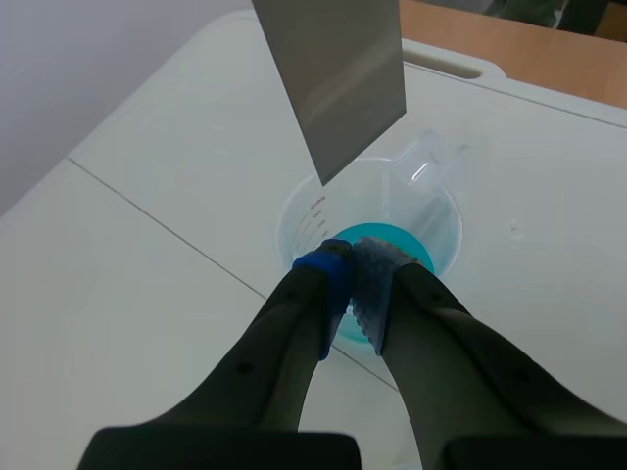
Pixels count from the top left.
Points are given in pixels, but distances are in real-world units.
Q: If I drew a straight line from point (463,238) to point (516,228), how long would it be?
A: About 3.6 centimetres
Q: How far from the camera would you say point (405,346) is?
A: About 9.9 centimetres
Q: does the camera sit more than 74 centimetres from point (446,103)
A: No
Q: Need to know how much deeper point (463,238) is than point (537,414).
A: About 21.3 centimetres
Q: Where along the depth axis is point (228,158), counting from the camera?
A: About 35.4 centimetres
Q: Please tell me the depth of point (263,171) as seen from the camera.
A: About 33.8 centimetres
